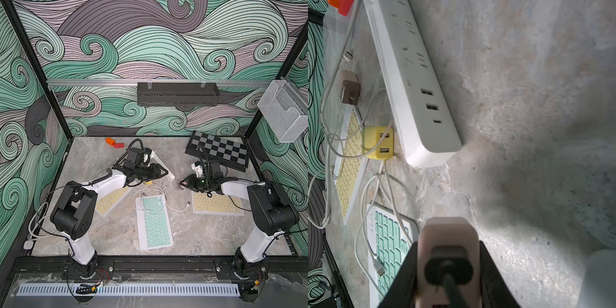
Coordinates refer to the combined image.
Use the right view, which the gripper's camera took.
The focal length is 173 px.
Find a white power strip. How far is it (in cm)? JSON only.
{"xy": [415, 88], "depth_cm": 13.5}
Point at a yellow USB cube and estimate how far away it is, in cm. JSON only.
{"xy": [378, 142], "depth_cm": 21.4}
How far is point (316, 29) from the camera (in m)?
0.596
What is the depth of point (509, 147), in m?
0.119
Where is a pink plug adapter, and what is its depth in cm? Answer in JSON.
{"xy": [447, 235], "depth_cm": 7.3}
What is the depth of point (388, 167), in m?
0.248
